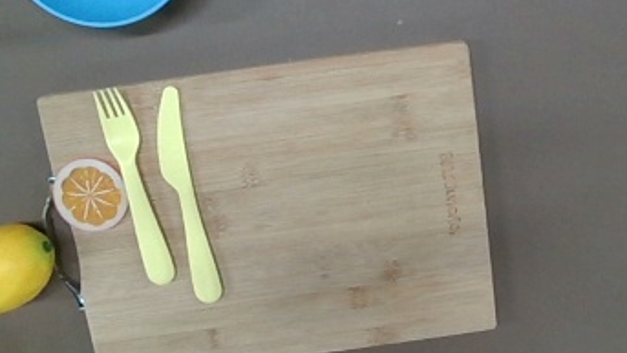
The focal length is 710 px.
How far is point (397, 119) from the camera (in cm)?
54.8
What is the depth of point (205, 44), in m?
0.542
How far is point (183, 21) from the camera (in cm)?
53.8
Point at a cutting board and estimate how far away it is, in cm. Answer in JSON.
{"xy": [337, 167], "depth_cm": 55.3}
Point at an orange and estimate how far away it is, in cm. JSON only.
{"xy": [88, 194], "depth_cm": 54.5}
